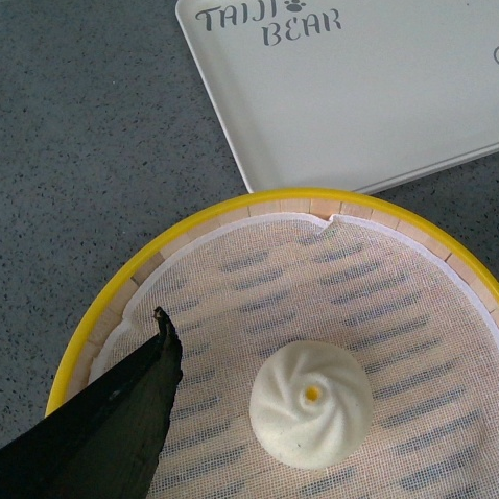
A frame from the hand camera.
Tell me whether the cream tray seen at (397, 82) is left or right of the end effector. right
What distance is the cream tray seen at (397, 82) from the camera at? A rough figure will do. ~36cm
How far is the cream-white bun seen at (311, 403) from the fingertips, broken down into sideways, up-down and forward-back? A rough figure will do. 1cm to the left / 7cm down / 4cm forward
